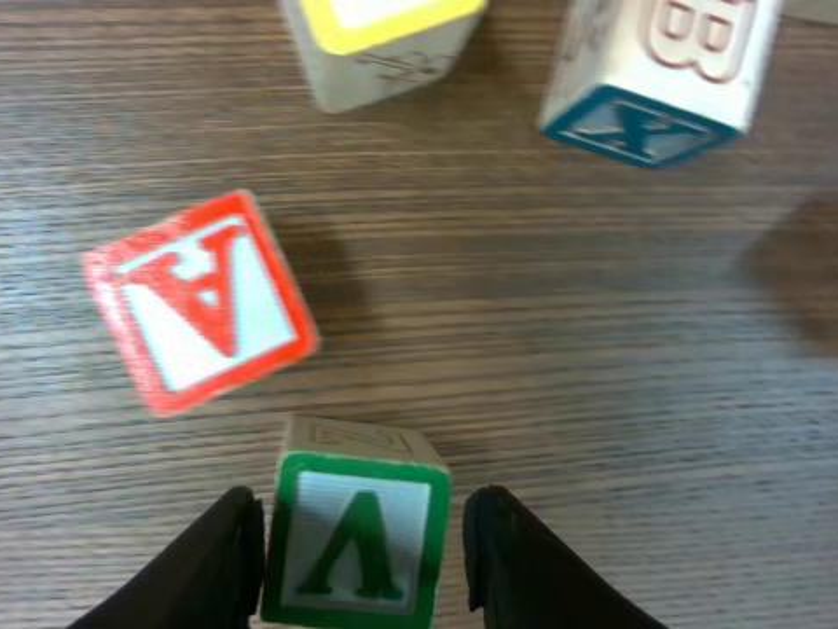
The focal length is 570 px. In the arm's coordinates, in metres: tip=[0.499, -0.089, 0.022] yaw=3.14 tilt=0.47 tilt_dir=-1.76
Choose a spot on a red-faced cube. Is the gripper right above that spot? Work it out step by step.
Red-faced cube: pixel (191, 282)
Spot straight below the gripper: (367, 516)
Gap right in the image ≈ -0.030 m
Gap up in the image ≈ 0.039 m
Image right, in the arm's axes = (cos(yaw), sin(yaw)) = (cos(3.14), sin(3.14)) = (-1.000, 0.002)
Image up, in the arm's axes = (-sin(yaw), cos(yaw)) = (-0.002, -1.000)
Move = gap right × image right + gap up × image up = -0.030 × (-1.000, 0.002) + 0.039 × (-0.002, -1.000) = (0.030, -0.039) m
Goal = tip + move = (0.499, -0.089) + (0.030, -0.039) = (0.529, -0.128) m
Distance to move = √(0.030² + (-0.039)²) = 0.049 m
Lined up (within 0.02 m)? 0.049 ≥ 0.02, so no
